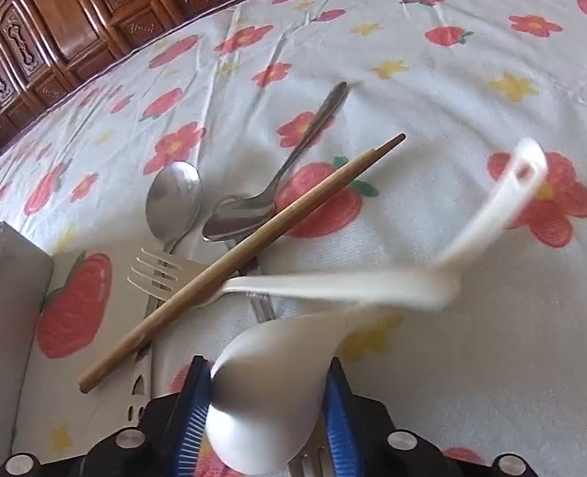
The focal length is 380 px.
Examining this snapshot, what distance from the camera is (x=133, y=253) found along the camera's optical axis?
215mm

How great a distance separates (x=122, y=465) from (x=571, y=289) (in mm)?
151

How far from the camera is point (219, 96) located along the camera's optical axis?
0.294m

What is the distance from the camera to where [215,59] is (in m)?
0.356

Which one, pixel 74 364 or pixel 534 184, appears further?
pixel 74 364

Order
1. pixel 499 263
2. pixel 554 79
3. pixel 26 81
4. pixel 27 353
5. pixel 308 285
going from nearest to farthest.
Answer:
pixel 499 263, pixel 308 285, pixel 554 79, pixel 27 353, pixel 26 81

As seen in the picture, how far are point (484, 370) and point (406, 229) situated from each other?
67mm

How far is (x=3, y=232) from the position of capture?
0.211 m

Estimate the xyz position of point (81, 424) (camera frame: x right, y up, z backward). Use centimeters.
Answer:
(-10.9, -9.5, -15.4)

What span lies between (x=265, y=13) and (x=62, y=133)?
32.8 centimetres

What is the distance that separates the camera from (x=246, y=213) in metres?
0.195

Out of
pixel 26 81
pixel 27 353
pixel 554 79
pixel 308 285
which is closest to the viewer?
pixel 308 285

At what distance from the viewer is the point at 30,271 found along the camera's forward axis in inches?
8.80

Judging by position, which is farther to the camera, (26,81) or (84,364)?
(26,81)

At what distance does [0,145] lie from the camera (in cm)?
132.0

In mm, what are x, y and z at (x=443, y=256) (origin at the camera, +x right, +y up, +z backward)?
(59, -6, -140)

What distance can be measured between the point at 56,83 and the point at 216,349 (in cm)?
148.0

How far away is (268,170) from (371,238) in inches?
3.16

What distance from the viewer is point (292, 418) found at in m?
0.105

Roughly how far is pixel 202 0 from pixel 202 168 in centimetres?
104.9

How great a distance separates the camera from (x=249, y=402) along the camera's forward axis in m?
0.106

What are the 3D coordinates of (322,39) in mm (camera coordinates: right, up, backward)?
(27, 172, -291)

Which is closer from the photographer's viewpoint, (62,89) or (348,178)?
(348,178)
